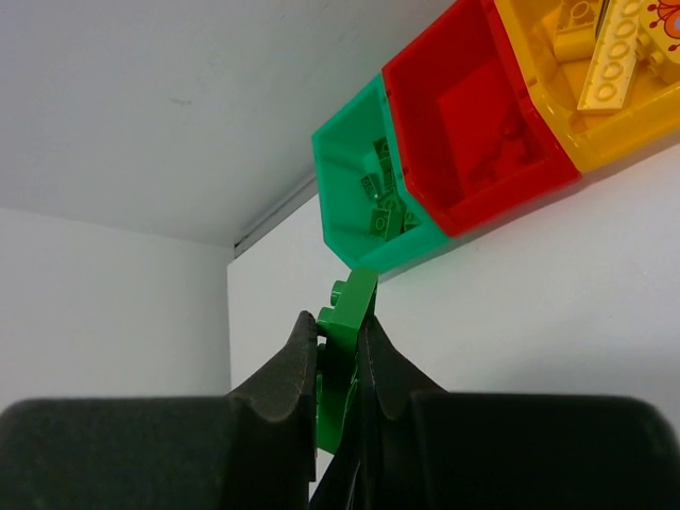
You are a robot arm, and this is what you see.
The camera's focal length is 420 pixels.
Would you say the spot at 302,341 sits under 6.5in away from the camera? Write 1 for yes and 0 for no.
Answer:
1
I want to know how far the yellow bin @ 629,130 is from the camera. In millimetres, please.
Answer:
roughly 276mm
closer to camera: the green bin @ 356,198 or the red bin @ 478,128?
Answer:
the red bin
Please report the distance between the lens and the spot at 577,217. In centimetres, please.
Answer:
roughly 33cm
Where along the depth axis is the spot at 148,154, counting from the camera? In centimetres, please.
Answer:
roughly 62cm
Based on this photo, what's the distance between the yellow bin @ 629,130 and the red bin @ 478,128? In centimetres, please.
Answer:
roughly 15cm
